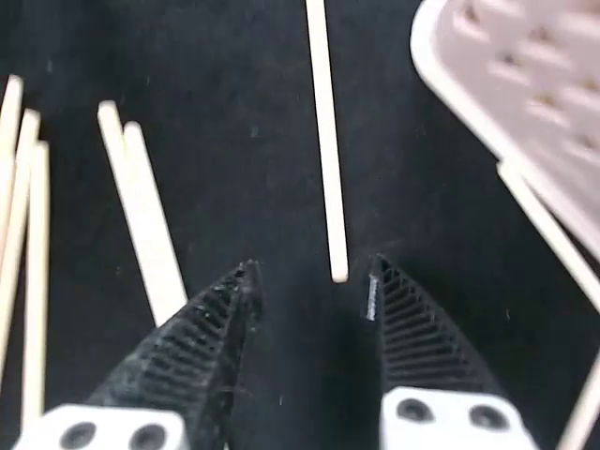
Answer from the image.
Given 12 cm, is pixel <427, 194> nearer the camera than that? no
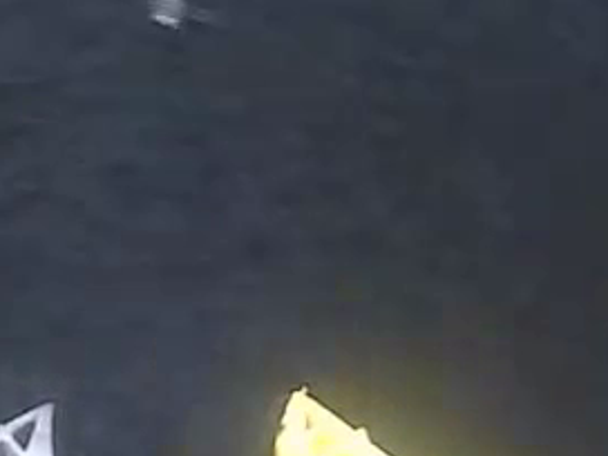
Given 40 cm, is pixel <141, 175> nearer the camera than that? yes
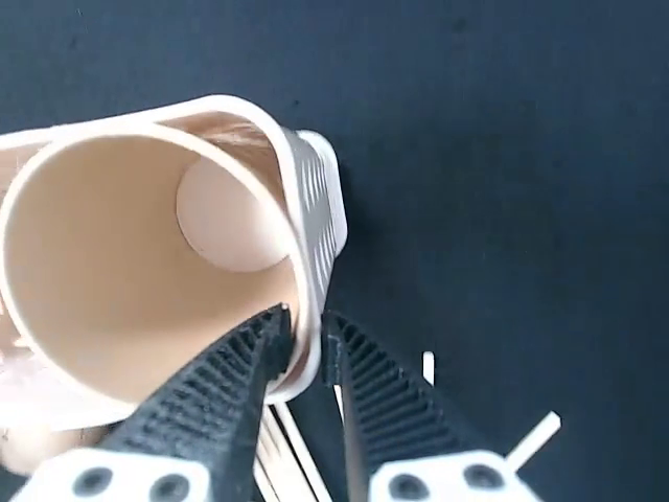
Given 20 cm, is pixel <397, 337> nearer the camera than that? no
